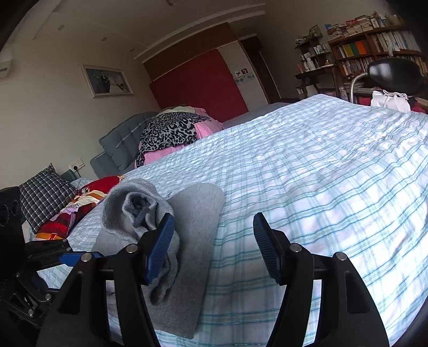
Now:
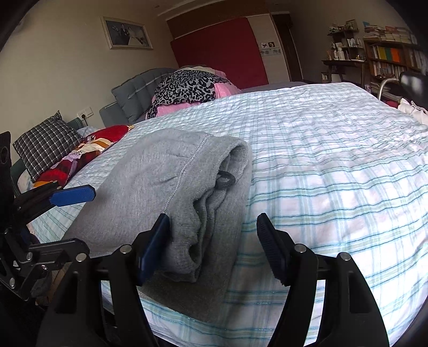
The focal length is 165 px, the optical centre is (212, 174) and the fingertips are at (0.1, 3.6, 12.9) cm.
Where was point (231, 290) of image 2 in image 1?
[207, 314]
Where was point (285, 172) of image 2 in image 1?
[252, 211]
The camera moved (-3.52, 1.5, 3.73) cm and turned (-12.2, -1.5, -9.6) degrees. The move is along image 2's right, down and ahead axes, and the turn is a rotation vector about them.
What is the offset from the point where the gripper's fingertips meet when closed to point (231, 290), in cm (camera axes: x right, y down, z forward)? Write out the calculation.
Match in image 1: (207, 314)
Lens distortion: too large to triangulate
Estimated depth ≈ 11.0 cm
Right of the camera ≈ 1.6 cm
Down from the camera ≈ 9.5 cm
From the fingertips = (right, down, depth) − fingertips = (1.6, 9.5, 11.0) − (0.1, 3.6, 12.9) = (1.5, 5.9, -1.9) cm
Between the fingers? no
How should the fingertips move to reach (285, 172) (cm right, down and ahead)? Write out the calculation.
Match in image 1: (252, 211)
Lens distortion: too large to triangulate
Estimated depth ≈ 19.6 cm
Right of the camera ≈ 9.3 cm
Down from the camera ≈ -0.3 cm
From the fingertips = (right, down, depth) − fingertips = (9.3, -0.3, 19.6) − (0.1, 3.6, 12.9) = (9.2, -3.9, 6.7) cm
Between the fingers? no
